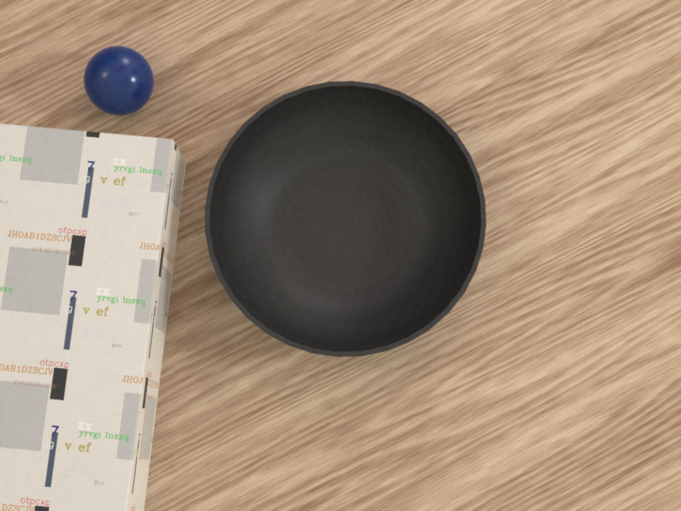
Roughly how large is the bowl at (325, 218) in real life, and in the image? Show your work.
Real size: about 16.9 cm
Edges: (205, 218), (485, 218)
Size in the image = 485 - 205 = 280 px
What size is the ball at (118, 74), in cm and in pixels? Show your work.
Real size: about 4.3 cm
Edges: (118, 45), (118, 115)
Size in the image = 115 - 45 = 70 px
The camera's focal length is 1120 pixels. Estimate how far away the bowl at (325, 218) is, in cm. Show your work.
Depth = focal length * real size / size in the image = 1120 * 16.9 / 280 = 67.6 cm
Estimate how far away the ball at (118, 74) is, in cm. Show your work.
Depth = focal length * real size / size in the image = 1120 * 4.3 / 70 = 68.8 cm
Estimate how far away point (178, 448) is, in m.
0.698
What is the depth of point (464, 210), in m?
0.693
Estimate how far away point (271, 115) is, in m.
0.694
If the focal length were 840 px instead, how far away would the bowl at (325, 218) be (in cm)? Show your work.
Depth = focal length * real size / size in the image = 840 * 16.9 / 280 = 50.7 cm
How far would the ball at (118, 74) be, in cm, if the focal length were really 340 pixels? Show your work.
Depth = focal length * real size / size in the image = 340 * 4.3 / 70 = 20.9 cm
